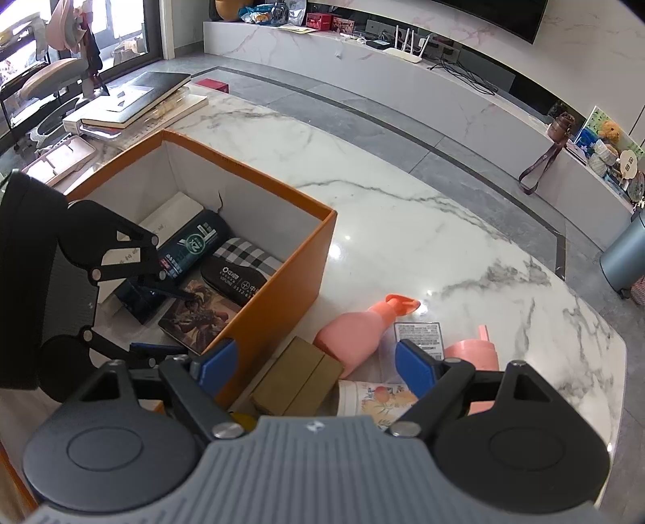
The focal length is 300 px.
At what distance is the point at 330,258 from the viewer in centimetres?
33.0

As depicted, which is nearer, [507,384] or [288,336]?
[507,384]

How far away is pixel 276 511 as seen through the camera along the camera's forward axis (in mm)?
35

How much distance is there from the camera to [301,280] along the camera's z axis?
0.708 feet

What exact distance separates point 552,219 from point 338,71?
1.385 m

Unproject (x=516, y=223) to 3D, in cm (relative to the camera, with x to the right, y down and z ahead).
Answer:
(81.3, -20.3, 104.3)

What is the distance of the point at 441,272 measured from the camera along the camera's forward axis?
13.25 inches

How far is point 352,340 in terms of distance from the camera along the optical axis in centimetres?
23.5

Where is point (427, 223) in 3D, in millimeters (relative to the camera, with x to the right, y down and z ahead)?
(144, -64, 380)

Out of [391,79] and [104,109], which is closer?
[104,109]

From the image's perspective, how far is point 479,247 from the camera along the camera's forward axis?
0.370 m

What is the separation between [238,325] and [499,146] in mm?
1529

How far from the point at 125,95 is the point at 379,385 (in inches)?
26.03

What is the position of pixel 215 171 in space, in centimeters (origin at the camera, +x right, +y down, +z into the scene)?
(-9.6, -9.2, 25.6)

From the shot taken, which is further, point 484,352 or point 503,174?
point 503,174

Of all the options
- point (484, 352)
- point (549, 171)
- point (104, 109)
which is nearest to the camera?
point (484, 352)

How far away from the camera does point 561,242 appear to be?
1.032 m

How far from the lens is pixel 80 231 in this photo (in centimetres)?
13.4

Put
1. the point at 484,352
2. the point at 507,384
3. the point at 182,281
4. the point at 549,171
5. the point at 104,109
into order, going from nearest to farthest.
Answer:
the point at 507,384, the point at 484,352, the point at 182,281, the point at 104,109, the point at 549,171

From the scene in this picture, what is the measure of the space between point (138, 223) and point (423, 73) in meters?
1.476

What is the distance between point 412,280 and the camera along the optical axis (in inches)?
12.82

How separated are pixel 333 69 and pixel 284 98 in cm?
36.1

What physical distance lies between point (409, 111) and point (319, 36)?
2.258 feet
